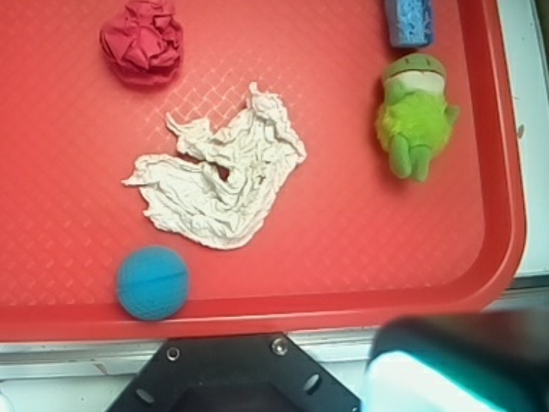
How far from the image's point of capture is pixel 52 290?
0.857ft

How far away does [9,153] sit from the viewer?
10.24 inches

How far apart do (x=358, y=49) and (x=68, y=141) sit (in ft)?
0.62

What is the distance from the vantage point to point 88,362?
0.26 metres

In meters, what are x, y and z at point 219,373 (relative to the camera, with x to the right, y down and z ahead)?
(-0.029, 0.091, 0.257)

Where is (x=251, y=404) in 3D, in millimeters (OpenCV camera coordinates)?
(-10, 94, 227)

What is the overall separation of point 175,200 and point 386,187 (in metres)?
0.13

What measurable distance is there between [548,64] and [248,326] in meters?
0.28

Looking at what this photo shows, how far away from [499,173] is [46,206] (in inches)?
10.82

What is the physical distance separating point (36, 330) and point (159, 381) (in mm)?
73

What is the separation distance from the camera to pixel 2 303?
0.26 m

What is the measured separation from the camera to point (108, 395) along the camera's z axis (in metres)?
0.26

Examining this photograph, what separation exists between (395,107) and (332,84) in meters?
0.04

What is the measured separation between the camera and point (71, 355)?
255mm

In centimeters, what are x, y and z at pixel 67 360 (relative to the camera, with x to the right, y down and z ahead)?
(-11.5, 8.8, 25.3)

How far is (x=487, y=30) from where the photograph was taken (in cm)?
31.6

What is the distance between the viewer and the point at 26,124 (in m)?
0.26

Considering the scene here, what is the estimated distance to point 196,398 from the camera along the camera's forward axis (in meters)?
0.24

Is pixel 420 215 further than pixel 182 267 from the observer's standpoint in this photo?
Yes

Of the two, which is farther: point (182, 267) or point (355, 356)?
point (355, 356)
